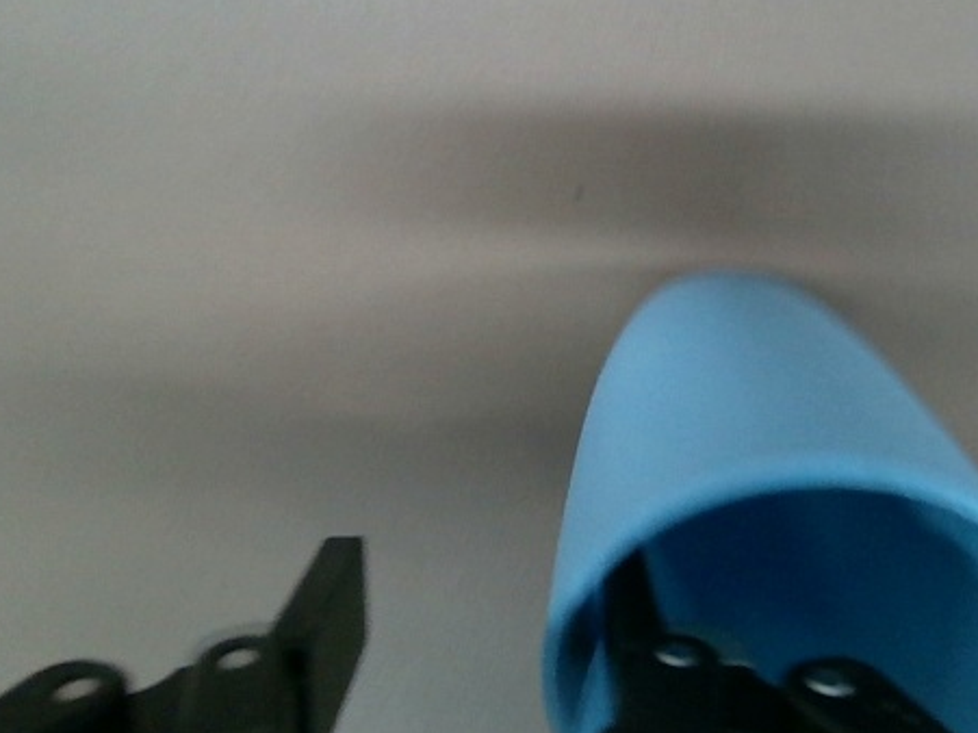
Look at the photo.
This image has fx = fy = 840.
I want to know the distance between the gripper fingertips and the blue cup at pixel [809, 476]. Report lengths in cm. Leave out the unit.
7.2
